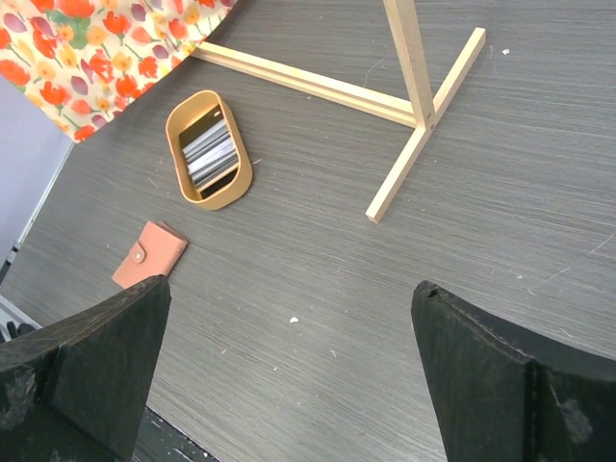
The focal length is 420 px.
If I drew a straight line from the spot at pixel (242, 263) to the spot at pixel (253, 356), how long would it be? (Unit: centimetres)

13 centimetres

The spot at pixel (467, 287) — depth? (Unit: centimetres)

45 centimetres

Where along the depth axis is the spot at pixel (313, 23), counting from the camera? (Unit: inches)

26 inches

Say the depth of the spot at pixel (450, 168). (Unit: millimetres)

496 millimetres

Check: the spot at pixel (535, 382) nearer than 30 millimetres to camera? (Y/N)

N

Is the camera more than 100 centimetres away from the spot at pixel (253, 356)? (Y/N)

N

